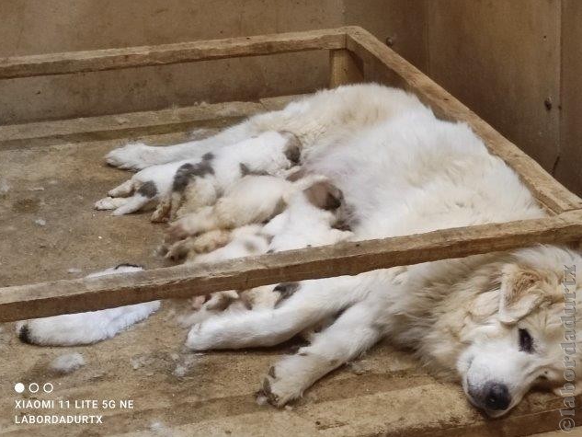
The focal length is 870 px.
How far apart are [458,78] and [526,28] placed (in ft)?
3.00

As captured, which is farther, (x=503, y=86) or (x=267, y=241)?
(x=503, y=86)

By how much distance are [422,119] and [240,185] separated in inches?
37.4

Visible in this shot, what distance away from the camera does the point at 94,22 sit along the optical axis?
5546mm

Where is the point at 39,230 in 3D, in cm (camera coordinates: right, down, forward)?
(-126, 6, 436)

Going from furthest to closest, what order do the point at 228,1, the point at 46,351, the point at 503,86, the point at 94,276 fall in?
the point at 228,1 → the point at 503,86 → the point at 46,351 → the point at 94,276

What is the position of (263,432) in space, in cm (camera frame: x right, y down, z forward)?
(-10, 75, 306)

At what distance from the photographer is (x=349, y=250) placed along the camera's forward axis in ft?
9.76

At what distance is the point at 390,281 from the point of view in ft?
11.4

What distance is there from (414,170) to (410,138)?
24 cm

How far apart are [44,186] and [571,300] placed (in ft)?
9.72

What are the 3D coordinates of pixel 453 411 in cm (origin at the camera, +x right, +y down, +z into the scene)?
(59, 71, 319)

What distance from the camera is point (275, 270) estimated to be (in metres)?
2.90

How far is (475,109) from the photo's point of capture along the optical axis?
5186mm

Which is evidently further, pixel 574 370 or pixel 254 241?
pixel 254 241

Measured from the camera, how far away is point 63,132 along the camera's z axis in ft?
18.0

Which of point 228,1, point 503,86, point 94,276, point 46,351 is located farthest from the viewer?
point 228,1

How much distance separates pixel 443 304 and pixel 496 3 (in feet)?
6.97

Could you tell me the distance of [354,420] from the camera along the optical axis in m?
3.12

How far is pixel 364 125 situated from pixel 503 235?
5.09 feet

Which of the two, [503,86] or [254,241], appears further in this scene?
[503,86]

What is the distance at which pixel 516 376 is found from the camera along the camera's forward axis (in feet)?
10.1

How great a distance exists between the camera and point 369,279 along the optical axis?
11.5 ft
